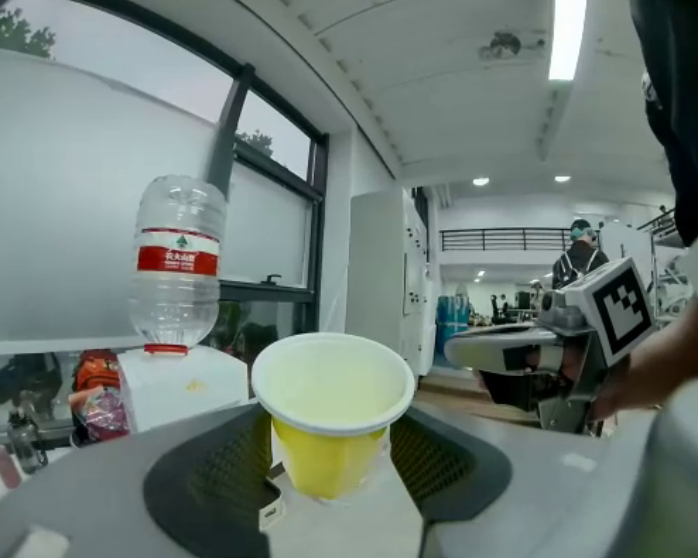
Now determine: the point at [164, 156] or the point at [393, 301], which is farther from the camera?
the point at [393, 301]

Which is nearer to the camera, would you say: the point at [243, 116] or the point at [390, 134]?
the point at [243, 116]

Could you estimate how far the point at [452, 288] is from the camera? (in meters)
5.63 m

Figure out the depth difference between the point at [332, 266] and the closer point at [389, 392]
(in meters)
1.50 m

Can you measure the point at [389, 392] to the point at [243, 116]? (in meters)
1.65 m

